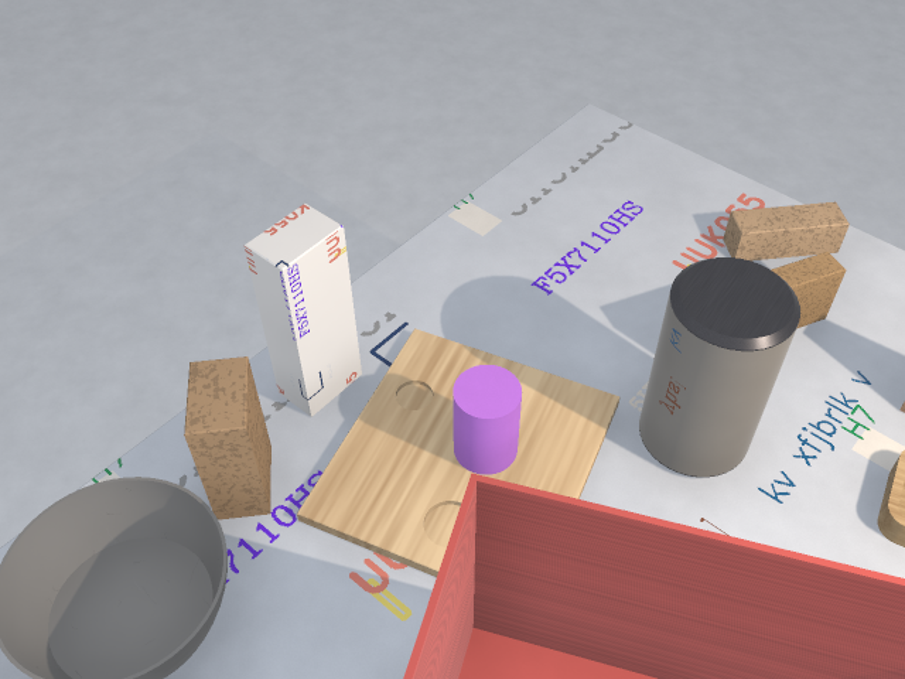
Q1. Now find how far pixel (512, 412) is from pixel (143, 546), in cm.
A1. 22 cm

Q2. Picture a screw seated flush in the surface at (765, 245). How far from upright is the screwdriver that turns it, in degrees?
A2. 90 degrees

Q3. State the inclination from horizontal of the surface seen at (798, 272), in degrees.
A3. 0 degrees

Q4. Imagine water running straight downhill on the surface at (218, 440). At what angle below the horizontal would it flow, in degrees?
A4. 90 degrees

